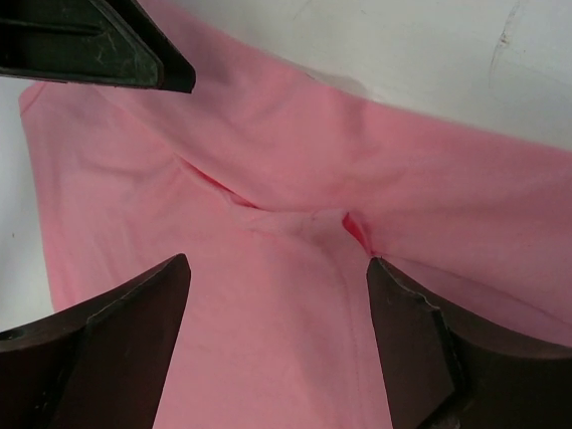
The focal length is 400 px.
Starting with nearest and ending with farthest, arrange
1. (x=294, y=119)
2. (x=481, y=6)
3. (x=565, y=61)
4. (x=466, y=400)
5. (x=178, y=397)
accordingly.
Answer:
(x=466, y=400) < (x=565, y=61) < (x=481, y=6) < (x=294, y=119) < (x=178, y=397)

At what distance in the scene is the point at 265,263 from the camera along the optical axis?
22.9 cm

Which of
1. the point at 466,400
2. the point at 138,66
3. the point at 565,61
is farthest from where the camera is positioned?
the point at 138,66

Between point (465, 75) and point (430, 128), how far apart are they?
0.082 ft

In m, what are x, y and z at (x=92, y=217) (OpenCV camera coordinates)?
(-0.182, 0.003, 0.373)

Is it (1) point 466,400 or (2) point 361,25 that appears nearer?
(1) point 466,400

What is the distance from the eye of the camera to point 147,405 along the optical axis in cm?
10.7

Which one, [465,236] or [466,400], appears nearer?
[466,400]

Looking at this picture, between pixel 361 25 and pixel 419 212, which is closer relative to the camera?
pixel 419 212

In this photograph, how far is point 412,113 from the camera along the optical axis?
0.585 ft

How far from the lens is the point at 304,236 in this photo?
21.2 cm

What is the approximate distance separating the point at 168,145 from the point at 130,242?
3.52 inches

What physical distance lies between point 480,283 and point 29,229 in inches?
20.13

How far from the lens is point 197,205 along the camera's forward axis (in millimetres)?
274

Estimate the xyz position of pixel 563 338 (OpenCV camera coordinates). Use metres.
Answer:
(0.098, 0.044, 0.135)

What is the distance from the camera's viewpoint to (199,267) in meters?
0.268

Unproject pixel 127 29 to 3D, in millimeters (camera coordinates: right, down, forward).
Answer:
(-77, -89, 192)

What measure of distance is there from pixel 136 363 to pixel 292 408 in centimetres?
13.4

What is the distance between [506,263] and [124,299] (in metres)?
0.135

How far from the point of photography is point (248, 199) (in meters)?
0.242

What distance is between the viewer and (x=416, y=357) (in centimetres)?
9.0

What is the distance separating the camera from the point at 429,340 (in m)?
0.082

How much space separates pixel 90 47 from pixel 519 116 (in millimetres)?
197
